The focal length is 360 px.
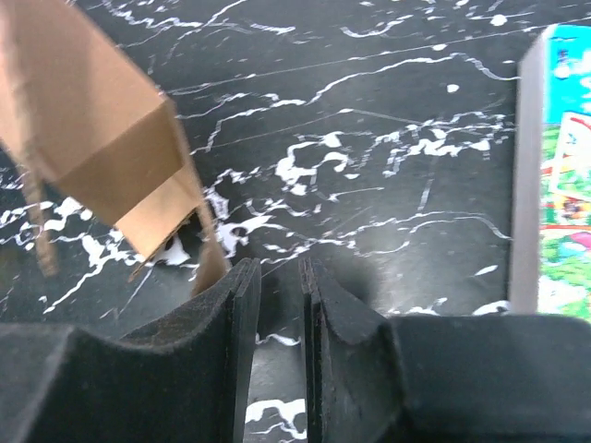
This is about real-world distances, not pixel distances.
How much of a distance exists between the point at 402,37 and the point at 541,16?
7.7 centimetres

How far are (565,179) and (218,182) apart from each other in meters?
0.17

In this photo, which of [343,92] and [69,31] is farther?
[343,92]

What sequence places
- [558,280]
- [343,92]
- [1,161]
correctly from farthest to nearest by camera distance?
[1,161] → [343,92] → [558,280]

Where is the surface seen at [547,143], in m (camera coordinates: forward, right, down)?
(0.163, 0.114, -0.037)

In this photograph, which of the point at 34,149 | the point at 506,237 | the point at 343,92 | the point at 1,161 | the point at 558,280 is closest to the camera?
the point at 34,149

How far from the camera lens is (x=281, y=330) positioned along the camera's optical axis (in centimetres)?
19.6

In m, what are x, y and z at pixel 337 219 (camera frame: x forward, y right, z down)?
(0.201, 0.023, -0.003)

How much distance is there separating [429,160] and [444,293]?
0.07 metres

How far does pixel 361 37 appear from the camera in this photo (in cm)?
21.6

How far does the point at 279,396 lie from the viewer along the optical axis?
0.625 feet

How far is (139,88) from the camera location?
129mm

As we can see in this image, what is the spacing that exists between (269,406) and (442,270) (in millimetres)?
116

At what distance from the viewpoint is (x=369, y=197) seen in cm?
20.0

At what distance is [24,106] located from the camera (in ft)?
0.41

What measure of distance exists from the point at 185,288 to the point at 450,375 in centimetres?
19.0

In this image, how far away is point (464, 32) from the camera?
0.21m

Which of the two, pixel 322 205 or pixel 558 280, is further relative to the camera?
pixel 322 205

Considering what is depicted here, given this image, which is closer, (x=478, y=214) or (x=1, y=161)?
(x=478, y=214)

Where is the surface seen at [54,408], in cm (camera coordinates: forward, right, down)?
(3.3, -2.2, 1.7)

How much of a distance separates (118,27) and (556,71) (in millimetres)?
261

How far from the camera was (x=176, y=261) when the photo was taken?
0.21m

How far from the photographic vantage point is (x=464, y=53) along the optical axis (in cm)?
20.6
